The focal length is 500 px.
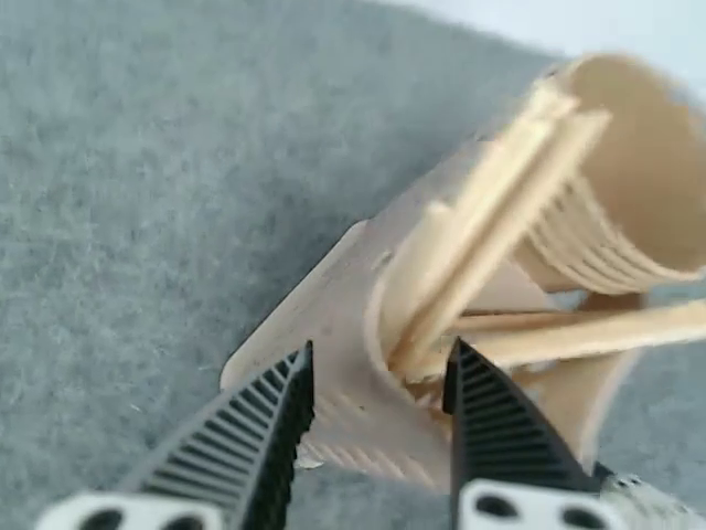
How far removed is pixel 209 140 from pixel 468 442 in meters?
0.25

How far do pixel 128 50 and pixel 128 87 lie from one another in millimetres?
26

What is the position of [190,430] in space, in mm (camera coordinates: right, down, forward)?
(-30, 30, 92)

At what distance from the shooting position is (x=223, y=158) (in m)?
0.29

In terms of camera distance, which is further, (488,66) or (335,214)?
(488,66)

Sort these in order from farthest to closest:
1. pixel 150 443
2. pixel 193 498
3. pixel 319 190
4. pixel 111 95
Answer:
pixel 319 190, pixel 111 95, pixel 150 443, pixel 193 498

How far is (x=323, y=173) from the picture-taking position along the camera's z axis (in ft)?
1.05

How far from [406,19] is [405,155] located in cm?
13.1

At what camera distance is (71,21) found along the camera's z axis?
0.28 metres

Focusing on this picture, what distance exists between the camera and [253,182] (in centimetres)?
29.6

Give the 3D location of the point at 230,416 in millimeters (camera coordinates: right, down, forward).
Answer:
(-23, 29, 96)

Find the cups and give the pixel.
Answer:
[640, 178]

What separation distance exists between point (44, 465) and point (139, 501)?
177mm

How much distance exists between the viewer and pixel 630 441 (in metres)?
0.37

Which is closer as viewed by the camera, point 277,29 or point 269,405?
point 269,405

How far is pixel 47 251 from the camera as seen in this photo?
0.777ft

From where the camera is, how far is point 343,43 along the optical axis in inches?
14.46

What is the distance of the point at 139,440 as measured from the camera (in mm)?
230
